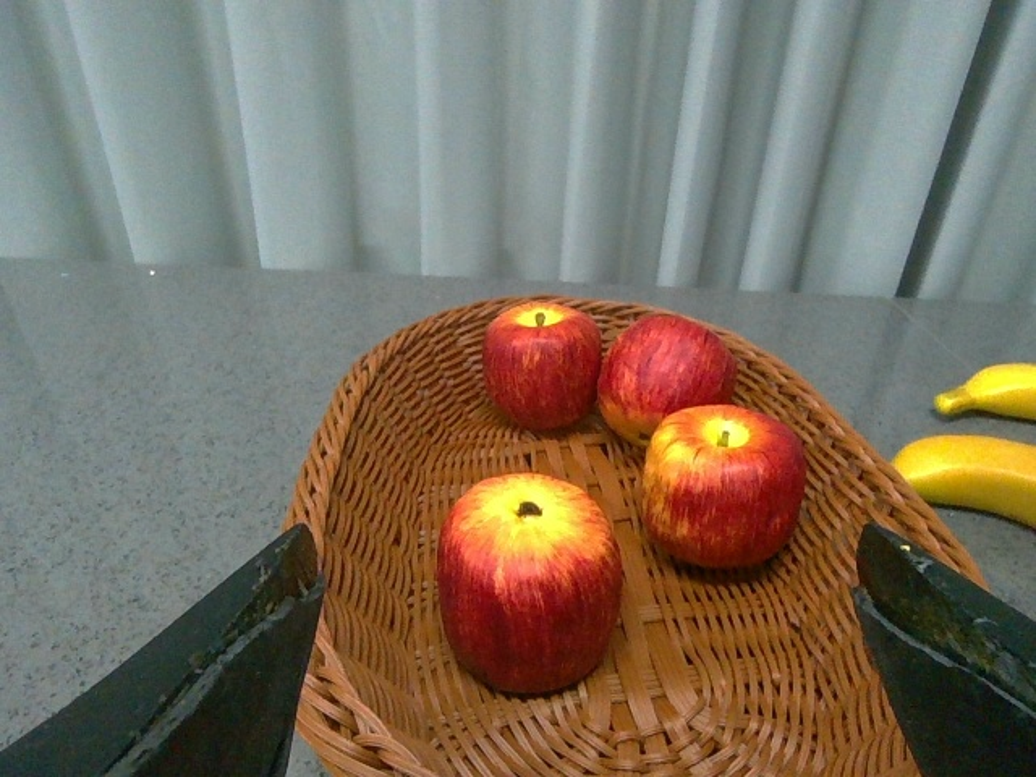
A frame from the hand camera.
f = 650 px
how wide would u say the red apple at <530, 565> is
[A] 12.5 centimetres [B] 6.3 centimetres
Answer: [B]
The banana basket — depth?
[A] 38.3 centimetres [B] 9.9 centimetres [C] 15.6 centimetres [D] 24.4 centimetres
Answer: [D]
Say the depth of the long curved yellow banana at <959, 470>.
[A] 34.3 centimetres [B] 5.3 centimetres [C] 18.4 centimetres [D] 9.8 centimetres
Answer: [A]
